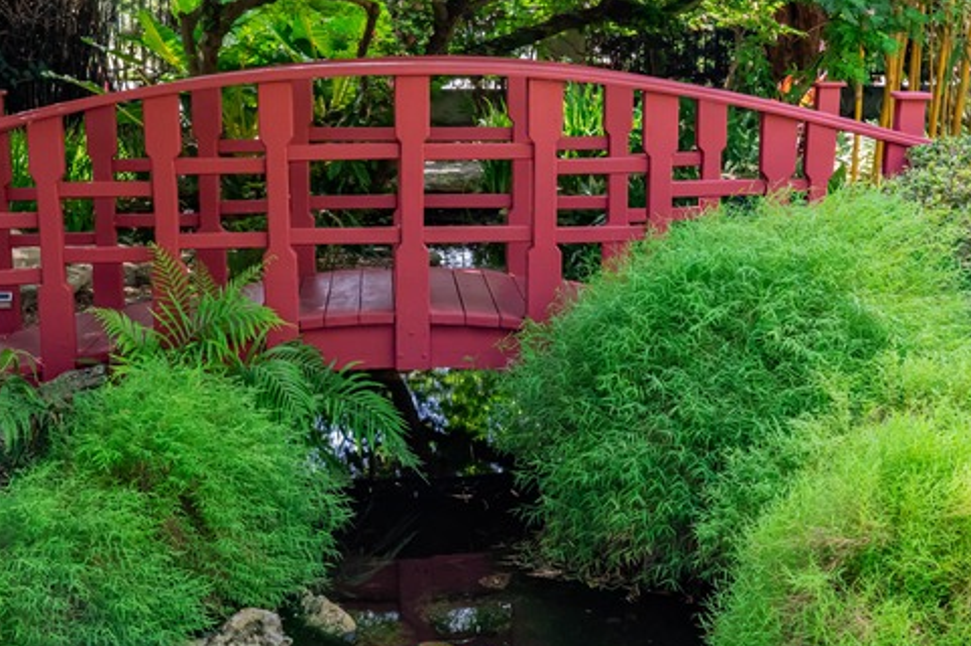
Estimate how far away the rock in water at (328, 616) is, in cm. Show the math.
Opposite edges: (299, 603), (357, 630)
True size ~ 21.0 cm
Size in the image = sqrt((357 - 299)**2 + (630 - 603)**2) = 64 px
Focal length ~ 1350 px
Depth = focal length * true size / size in the image = 1350 * 21.0 / 64 = 443.0 cm
